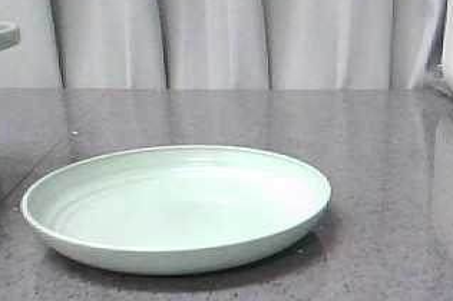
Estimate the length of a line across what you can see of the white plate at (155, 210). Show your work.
Real span ≈ 18.4 cm
Endpoints: (22, 210), (324, 210)
Span in the image = 324 − 22 = 302 px
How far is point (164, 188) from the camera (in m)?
0.523
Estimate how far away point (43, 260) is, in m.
0.434
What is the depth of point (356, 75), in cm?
90.6
